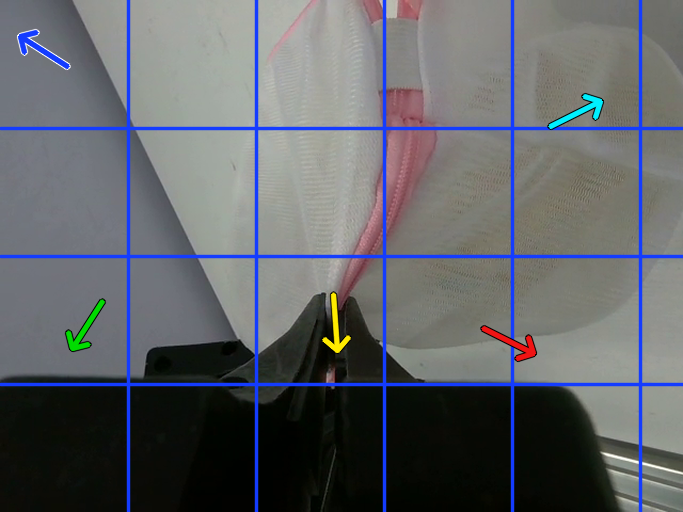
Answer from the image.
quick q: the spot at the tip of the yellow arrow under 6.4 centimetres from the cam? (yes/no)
No

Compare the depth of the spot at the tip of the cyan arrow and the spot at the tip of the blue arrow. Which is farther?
The spot at the tip of the blue arrow

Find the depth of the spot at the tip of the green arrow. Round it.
60 centimetres

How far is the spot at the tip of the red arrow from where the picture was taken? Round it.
35 centimetres

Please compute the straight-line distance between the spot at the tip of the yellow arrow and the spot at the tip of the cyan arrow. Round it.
17 centimetres

